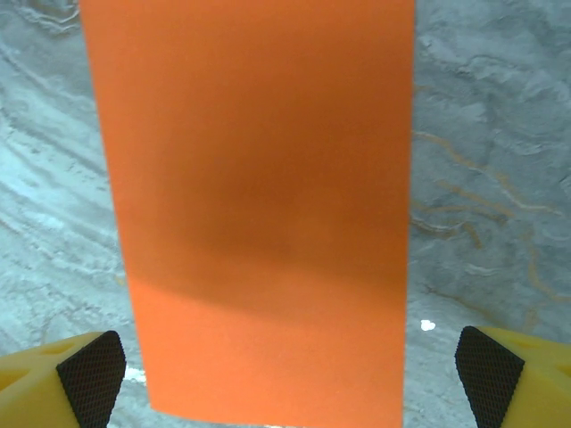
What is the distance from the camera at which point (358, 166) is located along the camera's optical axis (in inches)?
3.99

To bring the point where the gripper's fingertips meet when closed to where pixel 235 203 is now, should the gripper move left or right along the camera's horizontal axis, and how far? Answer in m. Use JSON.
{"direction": "left", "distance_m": 0.018}

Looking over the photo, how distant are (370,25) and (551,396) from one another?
0.09 meters

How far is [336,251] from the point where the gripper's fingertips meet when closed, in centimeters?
3.2

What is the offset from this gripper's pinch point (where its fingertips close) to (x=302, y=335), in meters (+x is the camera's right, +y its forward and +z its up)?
(0.004, 0.025, -0.006)

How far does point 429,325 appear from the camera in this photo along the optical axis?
0.356 feet

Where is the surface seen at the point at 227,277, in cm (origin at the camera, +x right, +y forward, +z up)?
(-2.0, 11.8, -2.1)

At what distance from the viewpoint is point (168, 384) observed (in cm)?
13.5

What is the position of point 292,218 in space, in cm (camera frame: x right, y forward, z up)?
(0.2, 10.9, -0.1)

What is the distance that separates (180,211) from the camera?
11.6 cm

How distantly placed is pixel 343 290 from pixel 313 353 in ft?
0.09

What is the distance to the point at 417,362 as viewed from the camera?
112 millimetres

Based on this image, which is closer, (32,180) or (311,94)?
(311,94)

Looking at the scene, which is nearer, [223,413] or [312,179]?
[312,179]

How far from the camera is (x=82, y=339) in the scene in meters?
0.08

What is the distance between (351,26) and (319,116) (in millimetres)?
25

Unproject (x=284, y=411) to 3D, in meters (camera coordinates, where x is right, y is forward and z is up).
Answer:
(-0.001, 0.127, -0.072)

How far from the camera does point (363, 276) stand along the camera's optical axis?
109mm

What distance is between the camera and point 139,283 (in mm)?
126

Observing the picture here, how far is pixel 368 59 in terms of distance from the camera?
9.4 cm

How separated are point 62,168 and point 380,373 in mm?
130

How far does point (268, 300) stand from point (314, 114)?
0.06 meters

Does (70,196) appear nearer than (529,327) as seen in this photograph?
No

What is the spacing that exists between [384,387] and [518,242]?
63 millimetres

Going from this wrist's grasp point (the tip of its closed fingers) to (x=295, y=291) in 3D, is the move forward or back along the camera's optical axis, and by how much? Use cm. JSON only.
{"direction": "forward", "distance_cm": 2.1}
